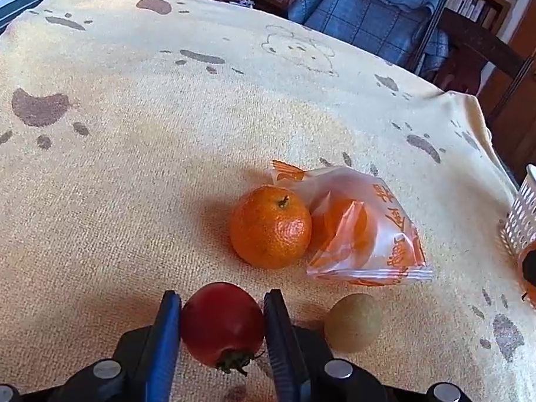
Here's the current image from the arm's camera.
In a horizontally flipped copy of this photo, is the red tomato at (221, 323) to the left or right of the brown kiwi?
right
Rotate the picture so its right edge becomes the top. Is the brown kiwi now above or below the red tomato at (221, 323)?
above
